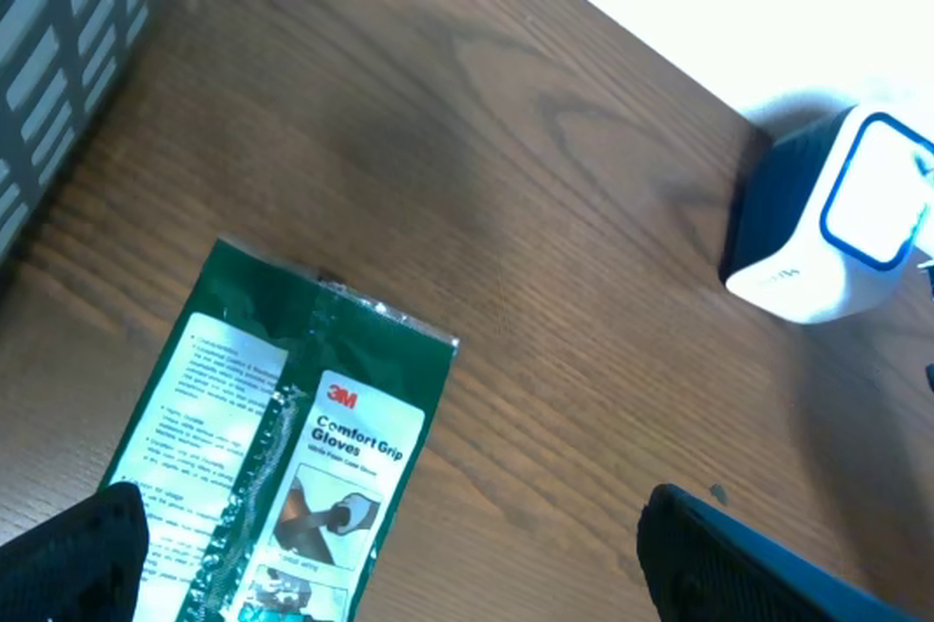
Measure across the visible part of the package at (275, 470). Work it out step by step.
True size ≈ 13.4 cm
Edge pixels: (134, 414), (392, 518)
Size in pixels = √((392 - 134)² + (518 - 414)²) = 278 px
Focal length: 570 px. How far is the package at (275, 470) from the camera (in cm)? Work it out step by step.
Depth = focal length × true size / size in pixels = 570 × 13.4 / 278 = 27.5 cm
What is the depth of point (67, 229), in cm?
26.7
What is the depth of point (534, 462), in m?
0.325
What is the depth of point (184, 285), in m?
0.280
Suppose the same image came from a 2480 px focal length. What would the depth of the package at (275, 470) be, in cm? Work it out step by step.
Depth = focal length × true size / size in pixels = 2480 × 13.4 / 278 = 119.5 cm
